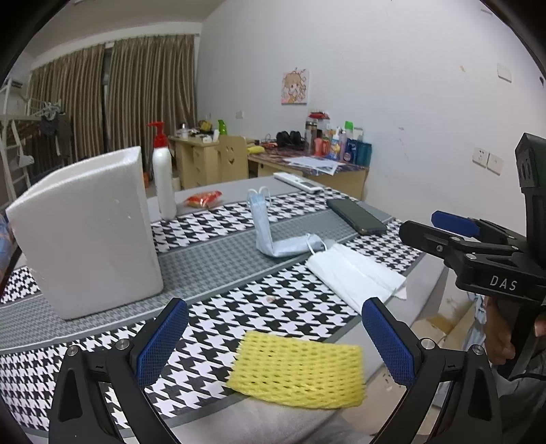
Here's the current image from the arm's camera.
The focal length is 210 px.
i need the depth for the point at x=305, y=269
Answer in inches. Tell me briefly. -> Somewhere near 11.6 inches.
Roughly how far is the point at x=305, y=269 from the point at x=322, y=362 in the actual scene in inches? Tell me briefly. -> Estimated: 5.9 inches.
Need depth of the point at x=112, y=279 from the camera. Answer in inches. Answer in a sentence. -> Its depth is about 7.1 inches.
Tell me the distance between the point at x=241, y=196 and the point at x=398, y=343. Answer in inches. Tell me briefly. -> Around 19.6 inches, point to point.
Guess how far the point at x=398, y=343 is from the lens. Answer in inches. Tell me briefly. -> Somewhere near 2.7 inches.
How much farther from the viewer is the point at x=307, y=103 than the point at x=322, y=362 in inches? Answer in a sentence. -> The gap is 46.4 inches.
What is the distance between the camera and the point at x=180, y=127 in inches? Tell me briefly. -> Estimated at 118.7 inches.
